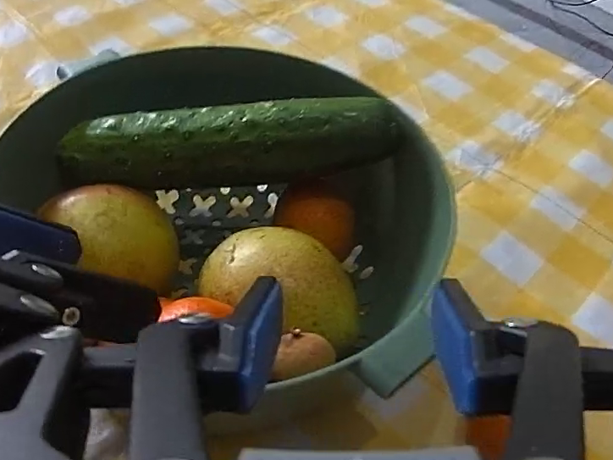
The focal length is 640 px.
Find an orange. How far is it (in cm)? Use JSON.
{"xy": [309, 207], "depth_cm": 29.4}
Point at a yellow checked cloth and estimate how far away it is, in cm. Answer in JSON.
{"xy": [605, 219], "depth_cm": 37.8}
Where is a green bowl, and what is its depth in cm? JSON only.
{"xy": [403, 196], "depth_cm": 29.8}
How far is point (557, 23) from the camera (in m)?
1.518
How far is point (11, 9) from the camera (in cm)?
48.4
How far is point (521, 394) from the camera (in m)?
0.076
